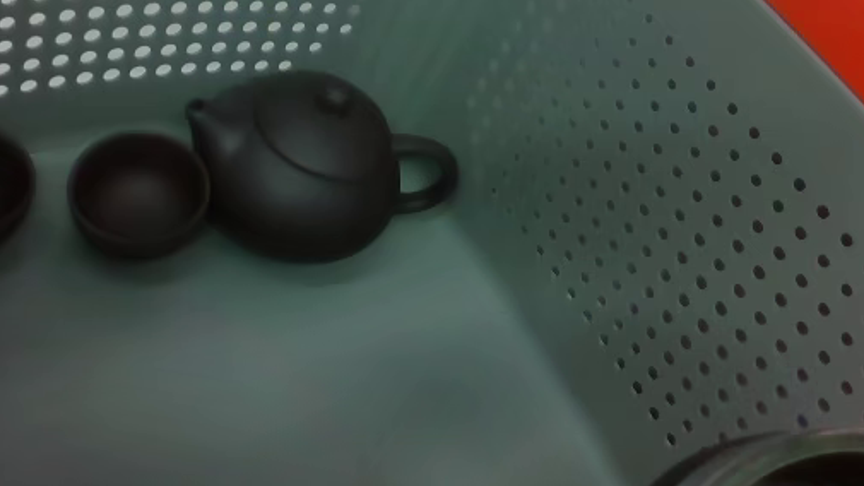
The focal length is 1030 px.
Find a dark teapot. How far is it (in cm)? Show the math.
Pixel: (296, 146)
Edges: (305, 72), (349, 253)
Size in the image = √((349 − 305)² + (253 − 72)²) = 186 px
Real size ≈ 7.2 cm
Depth = focal length × real size / size in the image = 1030 × 7.2 / 186 = 39.9 cm
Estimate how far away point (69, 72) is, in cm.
36.7
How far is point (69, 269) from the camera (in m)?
0.36
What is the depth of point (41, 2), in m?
0.34
